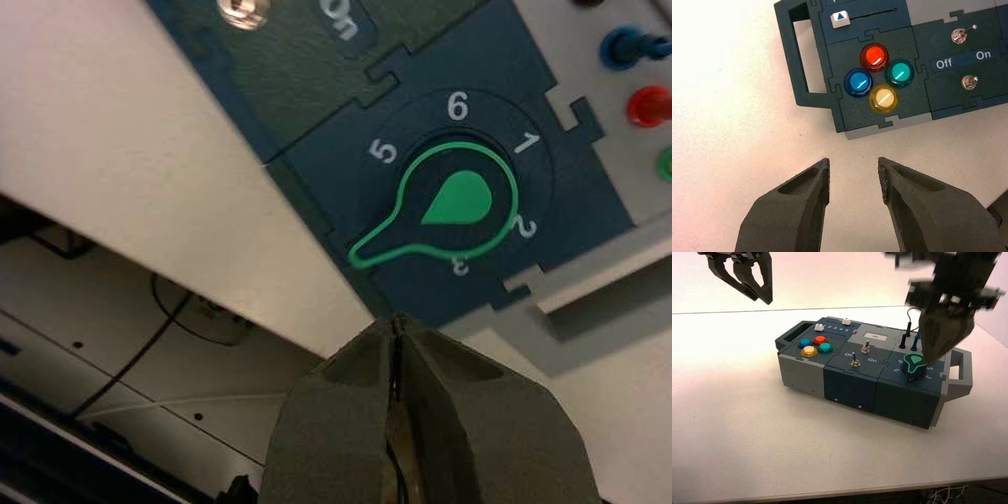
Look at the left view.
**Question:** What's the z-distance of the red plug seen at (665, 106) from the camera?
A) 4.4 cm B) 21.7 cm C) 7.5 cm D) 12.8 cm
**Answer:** D

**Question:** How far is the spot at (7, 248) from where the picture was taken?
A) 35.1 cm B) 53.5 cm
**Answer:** B

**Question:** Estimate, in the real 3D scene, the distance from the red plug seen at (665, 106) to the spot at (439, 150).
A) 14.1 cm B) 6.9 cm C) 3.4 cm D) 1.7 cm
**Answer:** B

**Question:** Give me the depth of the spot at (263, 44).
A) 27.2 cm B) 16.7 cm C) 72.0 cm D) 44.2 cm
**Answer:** B

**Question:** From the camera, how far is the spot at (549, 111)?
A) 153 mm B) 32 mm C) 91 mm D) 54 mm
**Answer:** A

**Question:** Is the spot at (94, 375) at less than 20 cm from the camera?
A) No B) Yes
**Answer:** A

